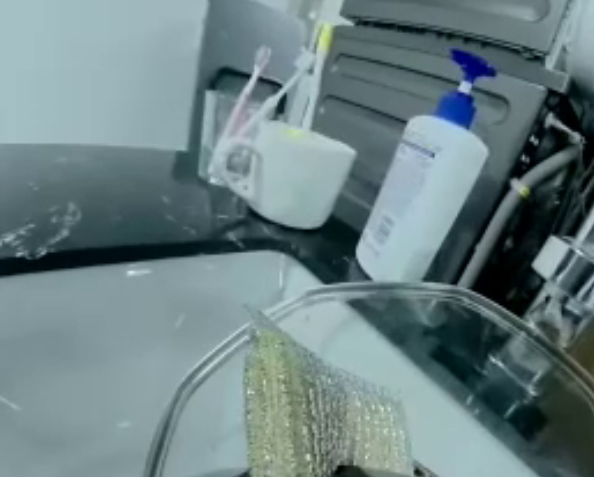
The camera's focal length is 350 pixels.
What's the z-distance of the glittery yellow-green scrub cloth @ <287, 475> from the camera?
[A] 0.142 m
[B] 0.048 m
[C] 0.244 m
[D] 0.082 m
D
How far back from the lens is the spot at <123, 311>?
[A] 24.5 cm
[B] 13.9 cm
A
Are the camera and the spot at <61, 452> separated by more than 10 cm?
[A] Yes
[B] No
A
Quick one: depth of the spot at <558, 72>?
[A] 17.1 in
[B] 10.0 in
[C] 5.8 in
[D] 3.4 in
A
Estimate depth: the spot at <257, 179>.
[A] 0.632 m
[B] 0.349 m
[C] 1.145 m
B
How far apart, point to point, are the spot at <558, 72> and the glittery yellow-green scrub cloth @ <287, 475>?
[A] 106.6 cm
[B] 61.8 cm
B
